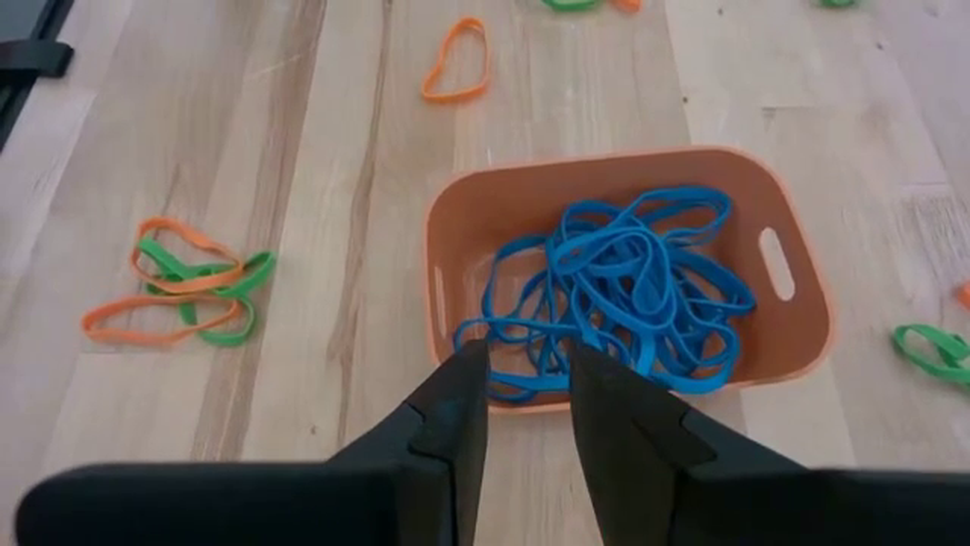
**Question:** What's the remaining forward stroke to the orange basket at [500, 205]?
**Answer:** 5.3 inches

